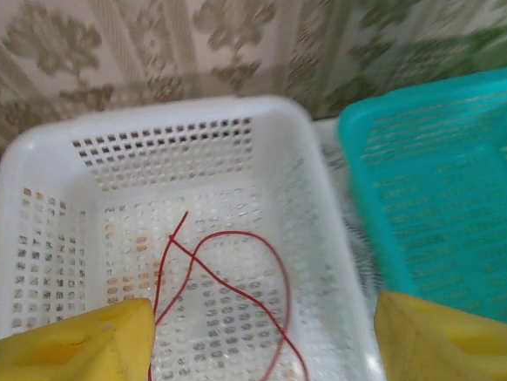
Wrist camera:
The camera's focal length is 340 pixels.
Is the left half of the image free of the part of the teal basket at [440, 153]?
Yes.
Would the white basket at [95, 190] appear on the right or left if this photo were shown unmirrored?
Left.
